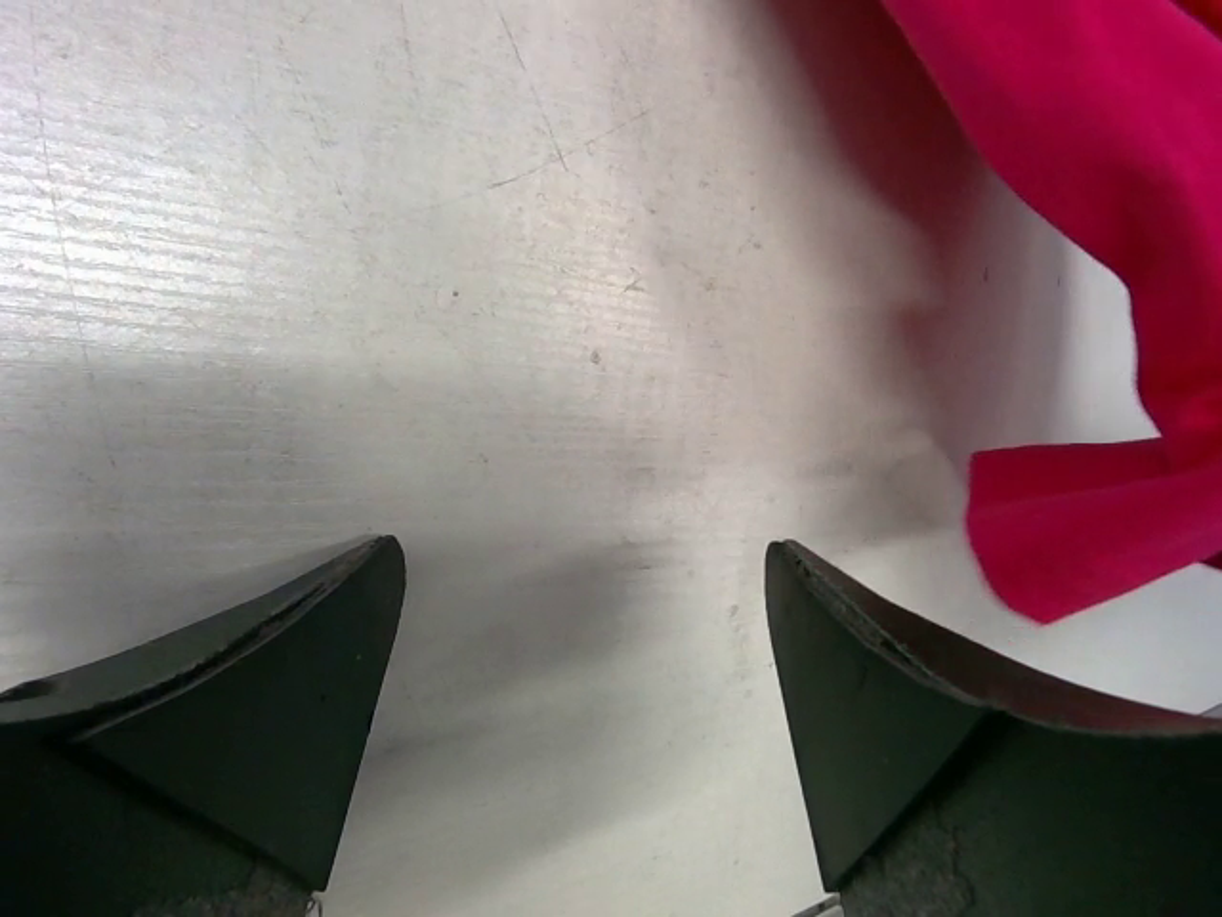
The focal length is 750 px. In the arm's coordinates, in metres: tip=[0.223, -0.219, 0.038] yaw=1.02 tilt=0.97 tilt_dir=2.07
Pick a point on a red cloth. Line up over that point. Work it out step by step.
Red cloth: at (1089, 100)
Spot straight below the gripper: (519, 534)
Gap right in the picture ≈ 0.090 m
Gap up in the picture ≈ 0.092 m
Picture right, in the arm's axes = (cos(yaw), sin(yaw)) = (cos(1.02), sin(1.02)) = (0.523, 0.852)
Picture up, in the arm's axes = (-sin(yaw), cos(yaw)) = (-0.852, 0.523)
Move = gap right × picture right + gap up × picture up = 0.090 × (0.523, 0.852) + 0.092 × (-0.852, 0.523) = (-0.031, 0.125) m
Goal = tip + move = (0.223, -0.219) + (-0.031, 0.125) = (0.192, -0.094) m
Length of the move = √((-0.031)² + 0.125²) = 0.129 m
Lined up to begin with (within 0.02 m)? 0.129 ≥ 0.02, so no
